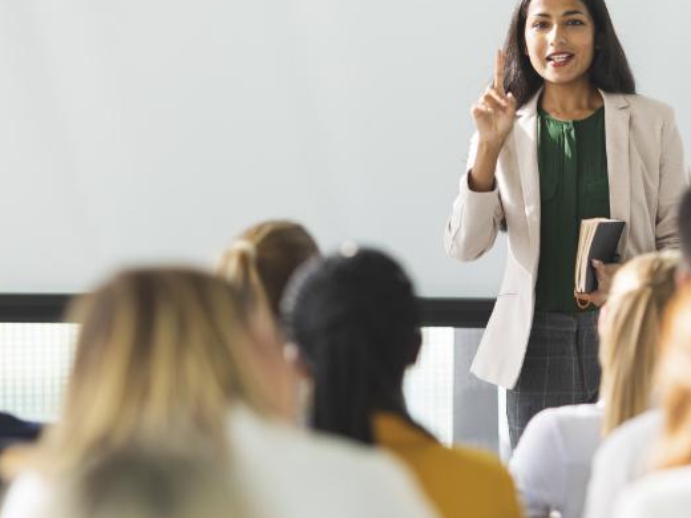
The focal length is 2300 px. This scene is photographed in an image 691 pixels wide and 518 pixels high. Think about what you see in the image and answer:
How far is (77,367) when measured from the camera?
86.5 inches

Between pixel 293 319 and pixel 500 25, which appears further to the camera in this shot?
pixel 500 25

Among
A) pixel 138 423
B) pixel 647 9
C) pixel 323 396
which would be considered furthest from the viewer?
pixel 647 9

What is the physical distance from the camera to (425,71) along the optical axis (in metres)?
7.23

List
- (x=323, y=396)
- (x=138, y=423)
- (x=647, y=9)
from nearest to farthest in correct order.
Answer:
(x=138, y=423) → (x=323, y=396) → (x=647, y=9)

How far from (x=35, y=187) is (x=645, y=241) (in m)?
2.52

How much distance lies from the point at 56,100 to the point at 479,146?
2287mm

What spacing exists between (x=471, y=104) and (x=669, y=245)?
1.79m

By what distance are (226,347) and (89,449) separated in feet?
0.64

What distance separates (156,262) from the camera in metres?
2.34

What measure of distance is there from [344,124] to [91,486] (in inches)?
211

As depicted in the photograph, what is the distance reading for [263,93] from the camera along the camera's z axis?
23.9 feet

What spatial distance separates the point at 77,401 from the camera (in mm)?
2151

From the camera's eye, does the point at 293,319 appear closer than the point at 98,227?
Yes

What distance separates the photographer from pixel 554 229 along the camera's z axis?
550cm

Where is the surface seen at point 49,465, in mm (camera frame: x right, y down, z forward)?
(-266, 186, 2067)

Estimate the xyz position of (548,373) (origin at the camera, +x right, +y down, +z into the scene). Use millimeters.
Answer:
(483, 274, 5464)

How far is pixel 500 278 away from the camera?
7285 millimetres

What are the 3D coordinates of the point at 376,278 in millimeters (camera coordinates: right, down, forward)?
(41, 25, 2992)

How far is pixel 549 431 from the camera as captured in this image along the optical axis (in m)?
3.63

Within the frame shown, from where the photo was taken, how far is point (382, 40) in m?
7.24

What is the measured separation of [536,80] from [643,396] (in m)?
2.28
